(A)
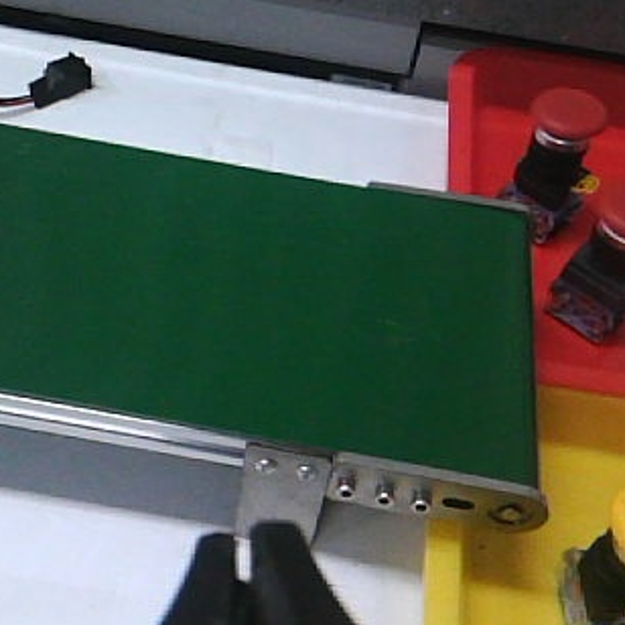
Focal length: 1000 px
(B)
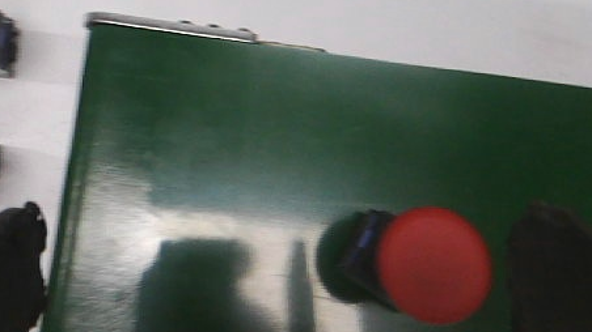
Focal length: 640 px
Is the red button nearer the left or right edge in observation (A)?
Right
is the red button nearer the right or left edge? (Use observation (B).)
Right
